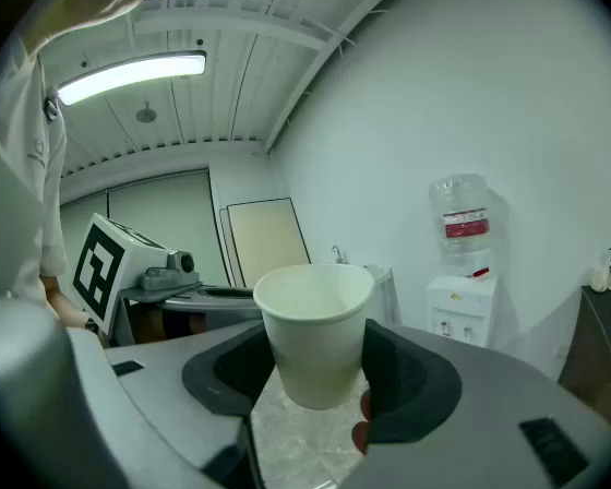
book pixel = not in view
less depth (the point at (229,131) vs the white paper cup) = the white paper cup
